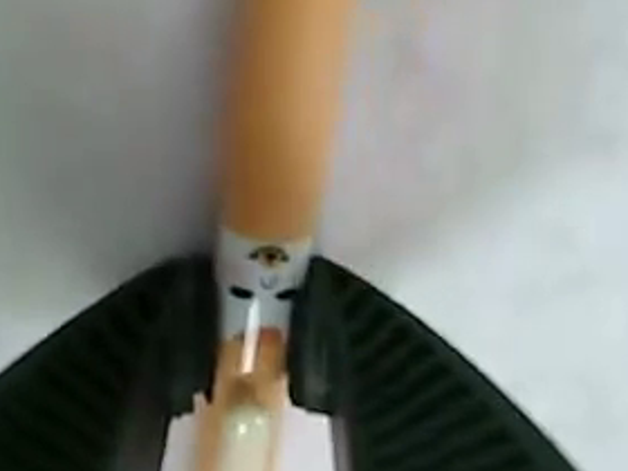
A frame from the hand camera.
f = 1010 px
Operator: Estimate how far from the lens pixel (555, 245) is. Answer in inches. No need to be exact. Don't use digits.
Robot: Five inches.
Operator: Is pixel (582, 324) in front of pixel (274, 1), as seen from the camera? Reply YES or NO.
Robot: NO.
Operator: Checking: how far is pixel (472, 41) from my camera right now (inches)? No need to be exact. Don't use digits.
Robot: Five inches.
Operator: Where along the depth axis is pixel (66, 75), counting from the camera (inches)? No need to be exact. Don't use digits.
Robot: Four inches.
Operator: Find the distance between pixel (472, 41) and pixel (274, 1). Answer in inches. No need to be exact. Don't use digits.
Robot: One inch.
